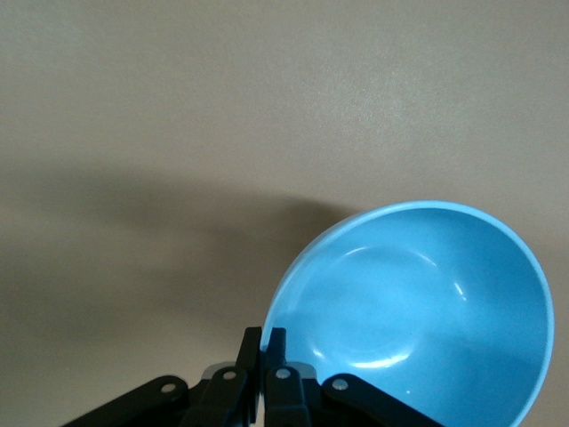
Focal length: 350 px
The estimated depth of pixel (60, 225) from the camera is 9.8 inches.
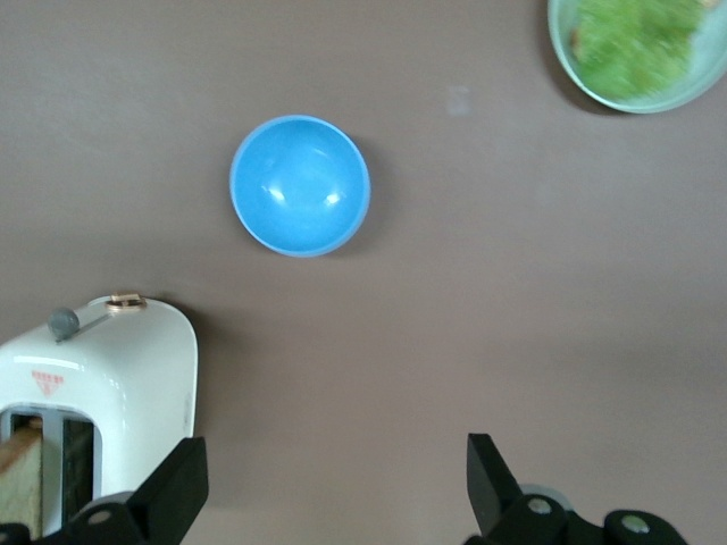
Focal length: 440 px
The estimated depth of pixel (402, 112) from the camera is 18.6 inches.
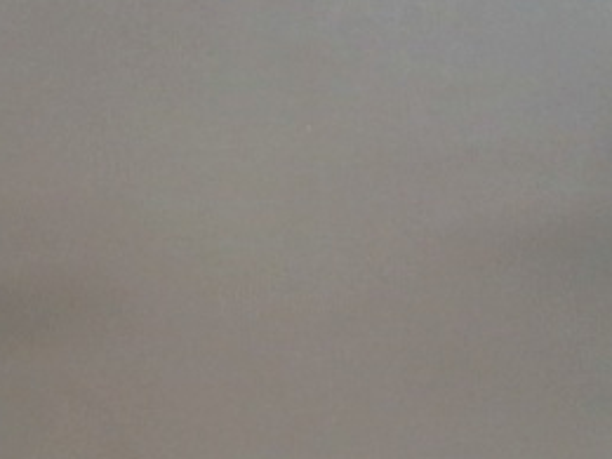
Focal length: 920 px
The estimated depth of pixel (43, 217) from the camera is 21.9 inches.
